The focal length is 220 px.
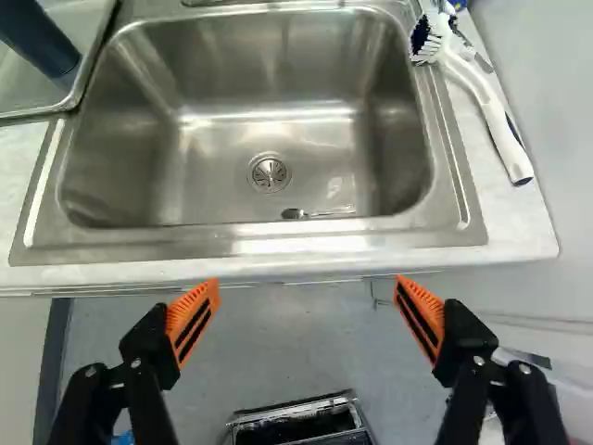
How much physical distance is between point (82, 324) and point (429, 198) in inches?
60.57

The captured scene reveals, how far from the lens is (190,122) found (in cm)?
55.1

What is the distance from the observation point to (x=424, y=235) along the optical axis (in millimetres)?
283

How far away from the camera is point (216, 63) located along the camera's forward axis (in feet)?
1.54

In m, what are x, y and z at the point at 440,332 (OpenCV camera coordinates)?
(0.074, 0.055, 0.119)

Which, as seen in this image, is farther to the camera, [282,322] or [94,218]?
[282,322]

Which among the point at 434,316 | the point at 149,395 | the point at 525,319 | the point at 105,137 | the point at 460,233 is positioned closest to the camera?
the point at 149,395

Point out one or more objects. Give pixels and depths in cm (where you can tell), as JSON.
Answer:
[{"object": "tray", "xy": [23, 91]}, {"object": "brush", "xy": [477, 85], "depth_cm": 31.8}, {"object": "sink", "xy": [222, 208], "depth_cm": 51.3}]

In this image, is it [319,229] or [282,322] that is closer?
[319,229]

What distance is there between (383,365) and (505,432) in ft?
3.61

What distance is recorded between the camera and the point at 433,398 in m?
0.98

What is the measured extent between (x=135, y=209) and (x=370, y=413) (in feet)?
3.87

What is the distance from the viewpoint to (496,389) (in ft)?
0.33

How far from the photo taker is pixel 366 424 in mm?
942

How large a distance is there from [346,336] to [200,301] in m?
1.04

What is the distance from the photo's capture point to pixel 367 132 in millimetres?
529

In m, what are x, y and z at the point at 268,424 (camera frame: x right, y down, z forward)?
(-0.156, 0.831, 0.939)

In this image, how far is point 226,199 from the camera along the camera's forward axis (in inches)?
20.38
